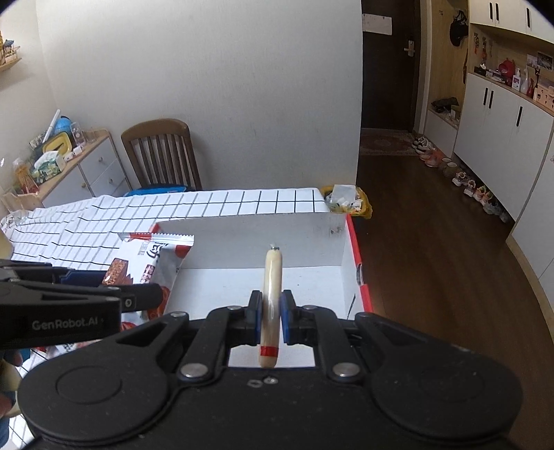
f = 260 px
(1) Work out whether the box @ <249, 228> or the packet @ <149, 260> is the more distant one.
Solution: The box.
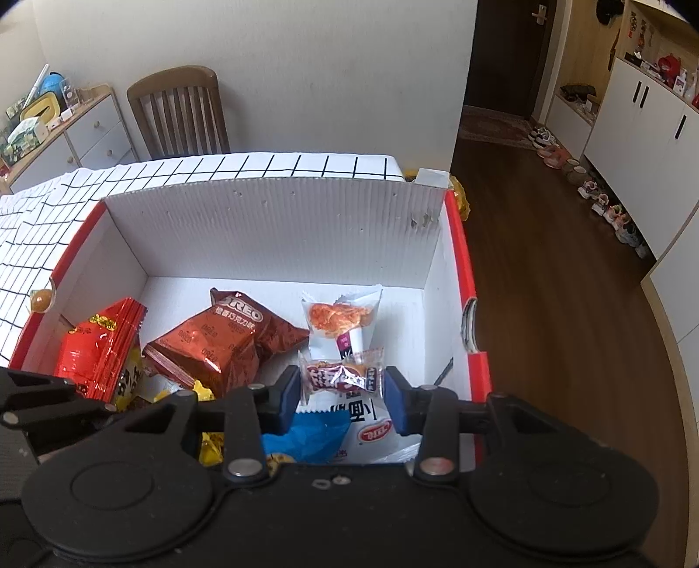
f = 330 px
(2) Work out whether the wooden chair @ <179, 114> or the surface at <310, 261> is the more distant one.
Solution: The wooden chair @ <179, 114>.
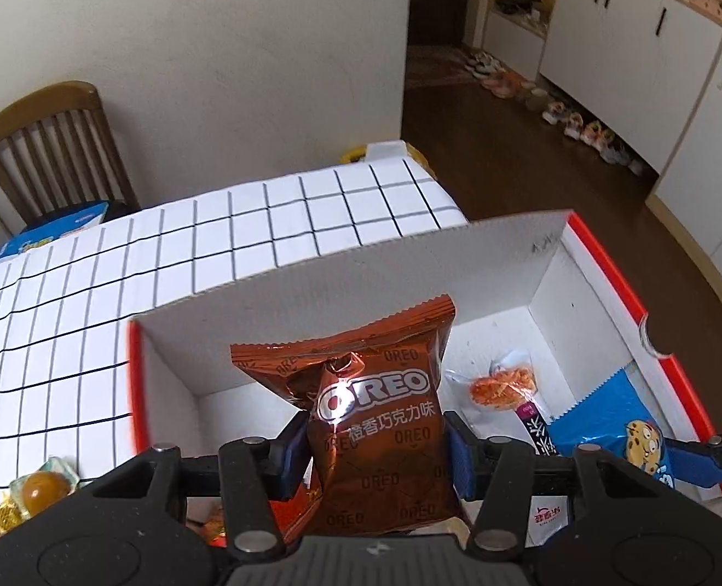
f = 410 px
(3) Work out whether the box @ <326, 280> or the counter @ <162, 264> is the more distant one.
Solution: The counter.
